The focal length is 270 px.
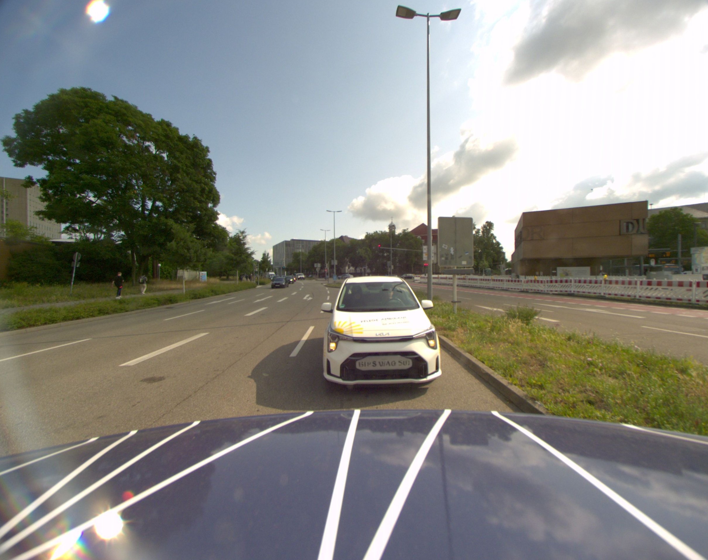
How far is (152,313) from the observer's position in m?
13.7

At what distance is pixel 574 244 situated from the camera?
24.9 m

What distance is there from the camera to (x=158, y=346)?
6991 mm

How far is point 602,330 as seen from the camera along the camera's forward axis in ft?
25.1

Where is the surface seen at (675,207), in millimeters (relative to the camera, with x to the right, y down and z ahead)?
(93718, -21095, 76159)

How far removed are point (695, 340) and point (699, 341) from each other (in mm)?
77

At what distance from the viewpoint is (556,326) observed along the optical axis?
8.42 m

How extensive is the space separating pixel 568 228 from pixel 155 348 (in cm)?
3196

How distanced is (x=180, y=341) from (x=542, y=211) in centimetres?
3098

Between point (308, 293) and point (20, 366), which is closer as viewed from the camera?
point (20, 366)

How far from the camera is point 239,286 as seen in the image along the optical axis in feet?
92.8

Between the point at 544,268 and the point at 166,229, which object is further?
the point at 544,268

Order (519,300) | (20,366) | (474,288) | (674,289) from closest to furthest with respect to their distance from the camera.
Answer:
(20,366) → (674,289) → (519,300) → (474,288)

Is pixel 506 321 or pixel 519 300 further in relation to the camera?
pixel 519 300

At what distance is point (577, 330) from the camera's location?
7.82 m

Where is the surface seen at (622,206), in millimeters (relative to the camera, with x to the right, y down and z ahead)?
(23758, -6515, 23246)

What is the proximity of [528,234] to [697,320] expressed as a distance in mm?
20022

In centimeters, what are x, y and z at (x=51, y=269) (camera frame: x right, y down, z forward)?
(-2943, -100, 2644)

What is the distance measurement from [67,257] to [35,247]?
15.9 ft

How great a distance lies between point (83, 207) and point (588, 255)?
47.0 meters

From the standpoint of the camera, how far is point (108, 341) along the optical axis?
25.6ft

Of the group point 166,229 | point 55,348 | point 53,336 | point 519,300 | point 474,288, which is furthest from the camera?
point 474,288

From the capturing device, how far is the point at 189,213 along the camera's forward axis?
92.4 ft
